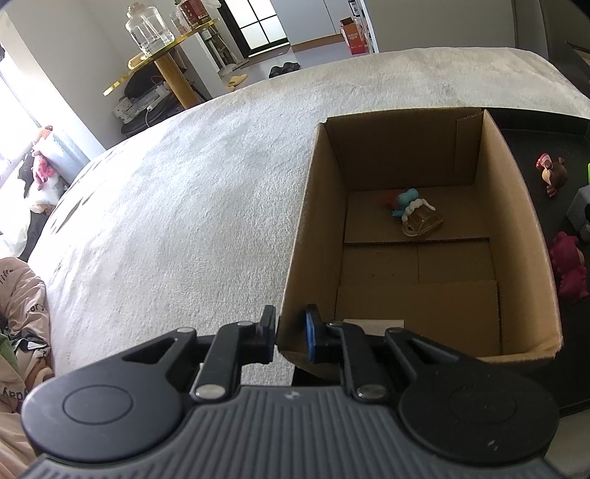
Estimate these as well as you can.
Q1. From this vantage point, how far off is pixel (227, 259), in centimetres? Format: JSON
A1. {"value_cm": 29.9}

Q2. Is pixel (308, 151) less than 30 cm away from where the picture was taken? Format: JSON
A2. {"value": false}

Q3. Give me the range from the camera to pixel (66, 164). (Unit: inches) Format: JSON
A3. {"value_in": 58.1}

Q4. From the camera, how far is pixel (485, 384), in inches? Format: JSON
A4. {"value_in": 2.0}

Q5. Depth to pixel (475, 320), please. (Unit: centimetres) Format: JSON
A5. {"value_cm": 16.0}

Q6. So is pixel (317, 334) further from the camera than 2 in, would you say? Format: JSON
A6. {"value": true}

